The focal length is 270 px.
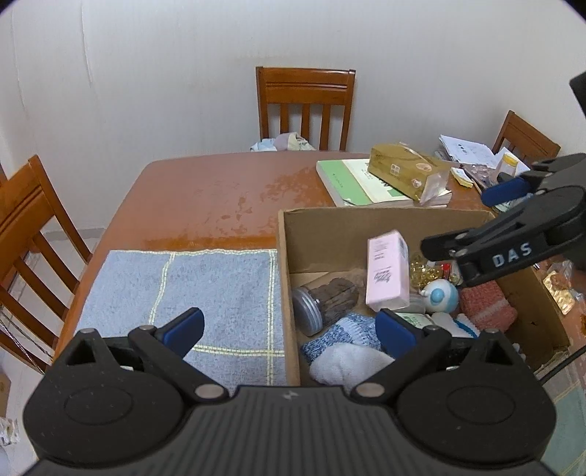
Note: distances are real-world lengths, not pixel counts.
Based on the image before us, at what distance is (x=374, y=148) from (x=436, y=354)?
0.472 m

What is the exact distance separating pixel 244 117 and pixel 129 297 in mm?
958

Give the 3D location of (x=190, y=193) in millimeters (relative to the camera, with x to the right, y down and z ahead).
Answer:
(-188, -100, 490)

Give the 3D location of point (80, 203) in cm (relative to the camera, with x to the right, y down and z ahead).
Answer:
(-123.5, -25.3, 124.9)

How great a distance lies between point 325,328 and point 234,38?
3.479 feet

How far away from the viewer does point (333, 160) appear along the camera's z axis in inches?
21.47

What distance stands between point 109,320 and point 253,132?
100.9 centimetres

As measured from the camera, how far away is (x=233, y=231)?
41.9cm

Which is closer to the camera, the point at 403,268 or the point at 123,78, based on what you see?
the point at 403,268

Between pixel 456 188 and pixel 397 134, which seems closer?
pixel 456 188

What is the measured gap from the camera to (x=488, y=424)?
1.50 inches

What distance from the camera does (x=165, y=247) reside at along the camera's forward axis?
0.388 m

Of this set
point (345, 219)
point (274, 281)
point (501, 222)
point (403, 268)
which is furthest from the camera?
point (274, 281)

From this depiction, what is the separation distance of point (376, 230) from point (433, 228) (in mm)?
81

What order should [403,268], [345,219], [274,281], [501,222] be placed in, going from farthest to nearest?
[274,281] > [345,219] > [403,268] > [501,222]

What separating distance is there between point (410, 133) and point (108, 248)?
4.205 ft

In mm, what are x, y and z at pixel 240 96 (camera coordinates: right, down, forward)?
(-204, -613, 986)

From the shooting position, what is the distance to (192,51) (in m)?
0.823

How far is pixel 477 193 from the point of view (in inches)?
21.27

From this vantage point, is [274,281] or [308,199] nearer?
[274,281]

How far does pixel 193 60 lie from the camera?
848mm

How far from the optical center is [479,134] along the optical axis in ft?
3.657

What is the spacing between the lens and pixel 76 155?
1039mm
